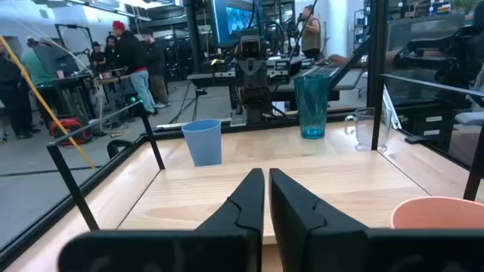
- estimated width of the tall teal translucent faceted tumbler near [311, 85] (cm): 7
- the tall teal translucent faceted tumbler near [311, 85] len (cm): 16
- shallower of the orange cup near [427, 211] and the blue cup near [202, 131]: orange cup
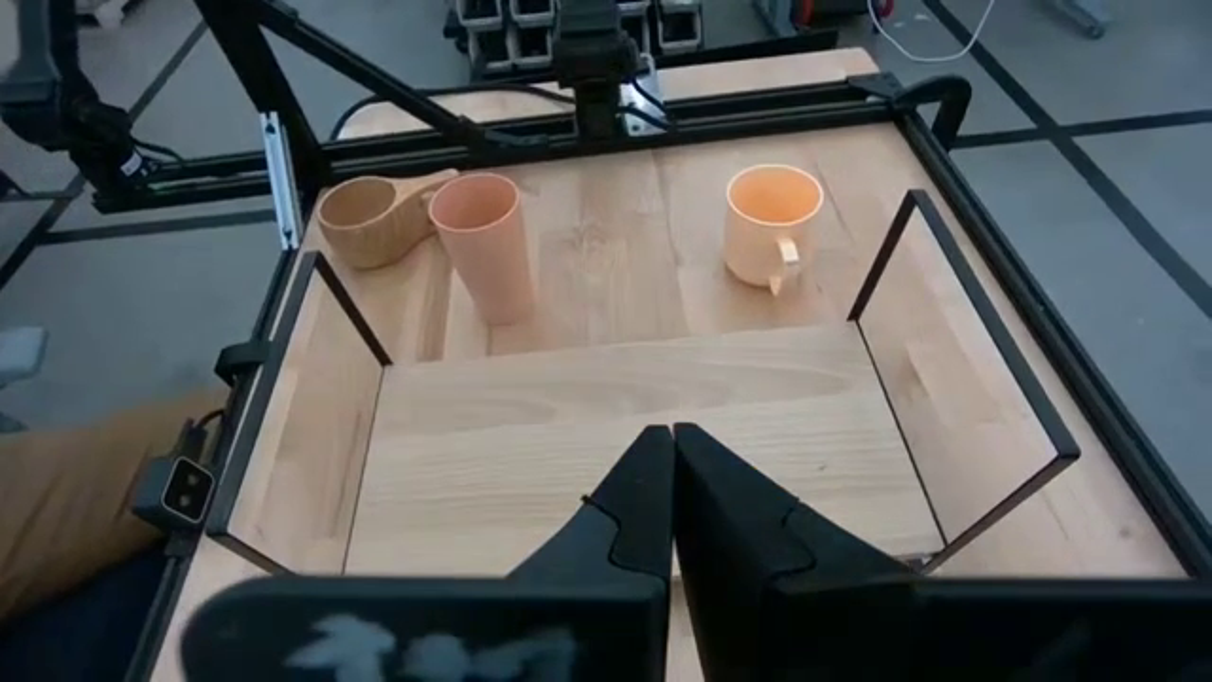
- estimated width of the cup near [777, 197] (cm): 7
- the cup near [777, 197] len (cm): 11
